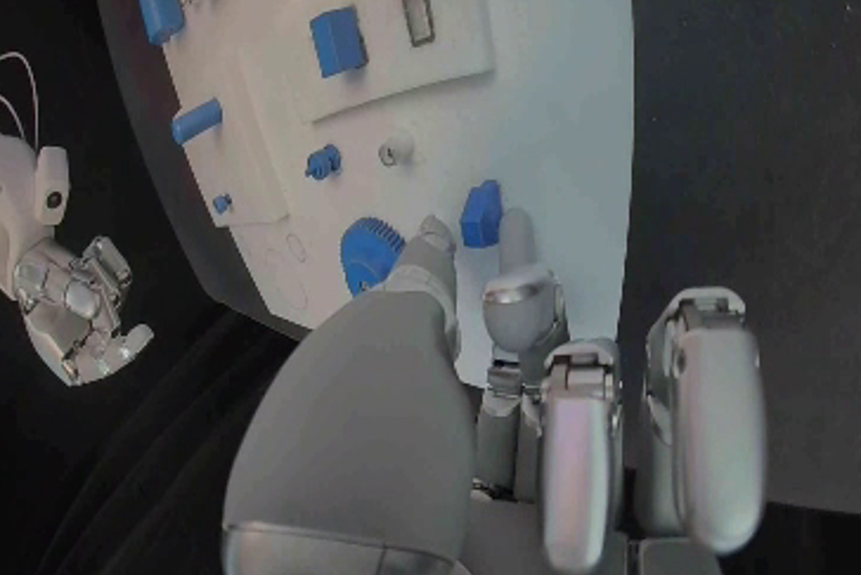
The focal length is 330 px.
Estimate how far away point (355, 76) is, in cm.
14.1
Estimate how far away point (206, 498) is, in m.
0.491
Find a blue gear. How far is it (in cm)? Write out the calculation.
Pixel: (370, 249)
Edge pixels: (350, 287), (382, 224)
Apparent span = √((382 - 350)² + (287 - 224)²) = 71 px
Actual span ≈ 4.4 cm
Distance from the camera = focal length · actual span / apparent span = 330 · 4.4 / 71 = 20.5 cm
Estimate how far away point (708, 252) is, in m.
0.116
